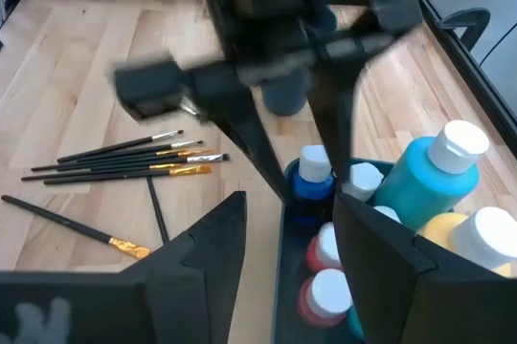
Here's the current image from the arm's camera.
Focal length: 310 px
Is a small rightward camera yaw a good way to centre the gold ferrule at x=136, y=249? no
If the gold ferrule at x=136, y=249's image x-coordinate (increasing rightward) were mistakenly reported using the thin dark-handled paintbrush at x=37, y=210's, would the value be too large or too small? too small
